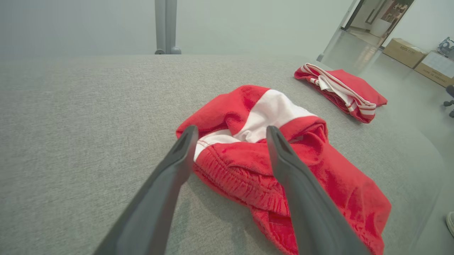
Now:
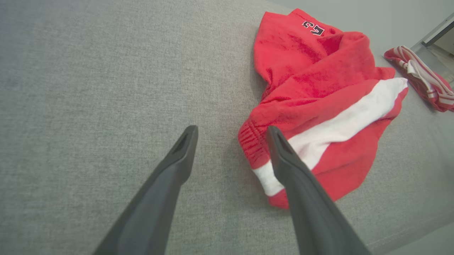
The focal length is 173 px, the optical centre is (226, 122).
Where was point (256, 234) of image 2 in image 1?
out of view
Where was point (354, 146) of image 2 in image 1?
out of view
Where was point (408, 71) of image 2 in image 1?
[321, 88]
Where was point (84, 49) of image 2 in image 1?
out of view
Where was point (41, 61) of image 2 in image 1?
out of view
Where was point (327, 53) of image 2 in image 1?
hidden
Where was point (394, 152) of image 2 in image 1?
hidden
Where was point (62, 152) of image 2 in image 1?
out of view
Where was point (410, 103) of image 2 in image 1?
[331, 130]
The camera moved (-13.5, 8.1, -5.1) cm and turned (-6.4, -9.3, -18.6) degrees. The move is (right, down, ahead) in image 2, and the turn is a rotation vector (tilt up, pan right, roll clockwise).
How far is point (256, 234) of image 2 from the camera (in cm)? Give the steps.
Match in image 1: out of view, so can't triangulate
Depth by eye ≈ 13.0 cm
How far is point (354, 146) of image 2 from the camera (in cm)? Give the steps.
Match in image 1: out of view, so can't triangulate
Depth by eye ≈ 16.0 cm
